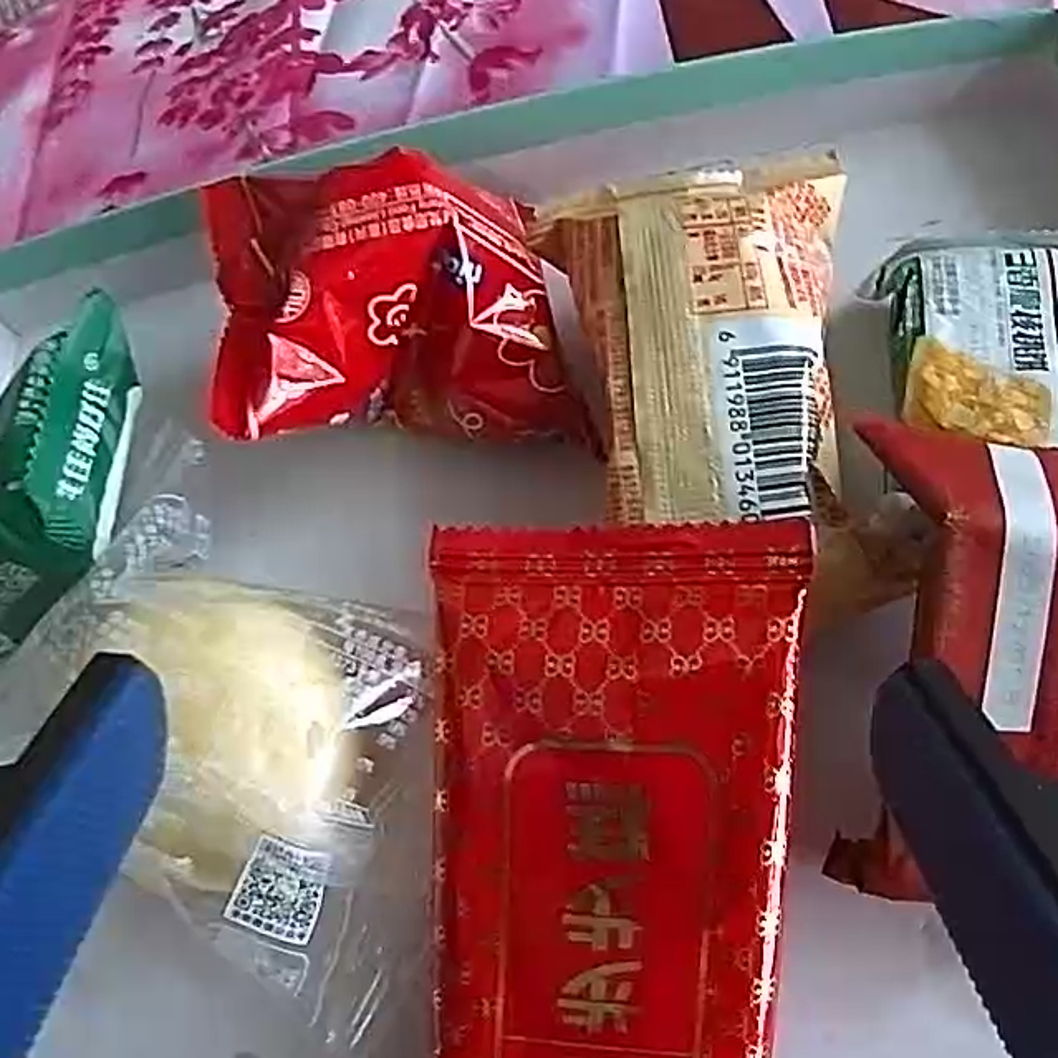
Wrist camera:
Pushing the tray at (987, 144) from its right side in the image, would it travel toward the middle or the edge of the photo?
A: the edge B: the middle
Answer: B: the middle
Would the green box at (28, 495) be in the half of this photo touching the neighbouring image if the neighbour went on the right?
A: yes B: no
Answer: B: no
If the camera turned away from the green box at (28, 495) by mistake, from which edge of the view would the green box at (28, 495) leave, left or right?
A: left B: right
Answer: A: left
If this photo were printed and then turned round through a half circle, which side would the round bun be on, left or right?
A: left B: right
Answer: B: right
